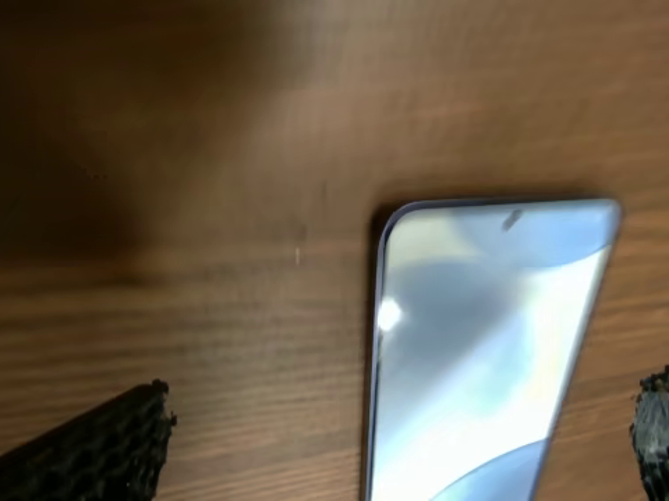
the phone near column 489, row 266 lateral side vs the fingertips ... right
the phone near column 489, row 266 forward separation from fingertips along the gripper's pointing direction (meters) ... 0.05
